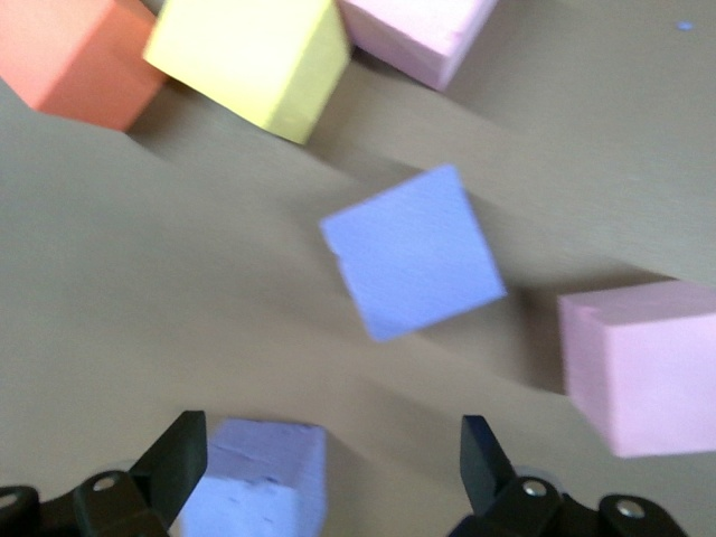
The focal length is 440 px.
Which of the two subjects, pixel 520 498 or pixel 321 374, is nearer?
pixel 520 498

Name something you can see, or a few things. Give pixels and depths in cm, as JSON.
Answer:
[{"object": "purple block", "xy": [655, 375], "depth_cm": 17.6}]

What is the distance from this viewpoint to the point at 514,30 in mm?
217

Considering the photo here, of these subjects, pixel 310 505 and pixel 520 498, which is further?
pixel 310 505

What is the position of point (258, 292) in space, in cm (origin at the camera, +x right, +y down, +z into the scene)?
(-6.1, 1.1, 25.6)

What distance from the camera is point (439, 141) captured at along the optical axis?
0.230 metres

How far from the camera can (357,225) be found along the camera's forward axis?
7.17 inches

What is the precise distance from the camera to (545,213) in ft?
0.750

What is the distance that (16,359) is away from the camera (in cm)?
28.6

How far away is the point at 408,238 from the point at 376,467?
15.8 centimetres

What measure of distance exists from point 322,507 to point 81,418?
171 mm

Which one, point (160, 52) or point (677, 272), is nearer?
point (160, 52)

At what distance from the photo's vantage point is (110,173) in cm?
25.6

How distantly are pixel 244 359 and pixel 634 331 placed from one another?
0.674ft

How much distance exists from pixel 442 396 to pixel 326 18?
201 mm

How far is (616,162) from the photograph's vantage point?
22.0 cm

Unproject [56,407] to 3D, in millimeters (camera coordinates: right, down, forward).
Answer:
(-204, 90, 287)

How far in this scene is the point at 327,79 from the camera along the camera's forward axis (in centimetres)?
21.6
